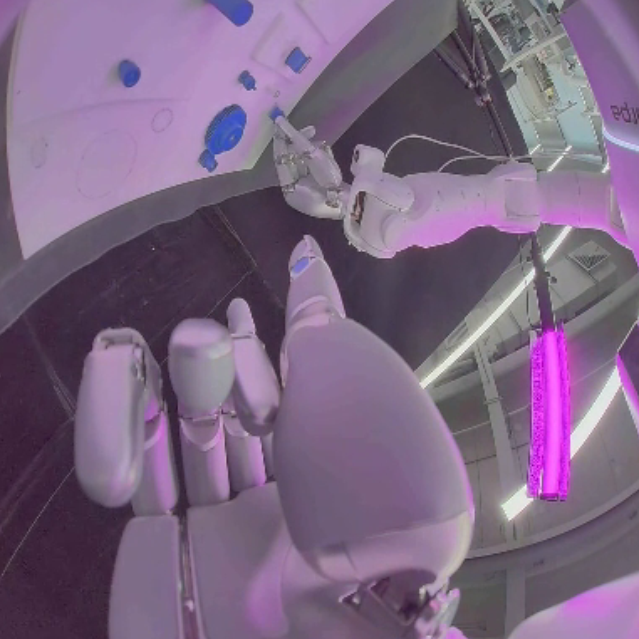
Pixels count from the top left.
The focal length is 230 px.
The straight-line distance between the surface at x=492, y=467 and the surface at x=202, y=277 is 282.1cm.
Of the surface at x=438, y=277 and the surface at x=492, y=467, the more remote from the camera is the surface at x=492, y=467.
Measured from the camera, the surface at x=373, y=326 is 106.1cm away.
From where the picture was taken, the surface at x=113, y=233 is about 21.1cm away.
Looking through the camera, the surface at x=398, y=329 is about 107.7cm away.
The estimated distance from the surface at x=113, y=233 to the surface at x=136, y=252 is 42.8cm.
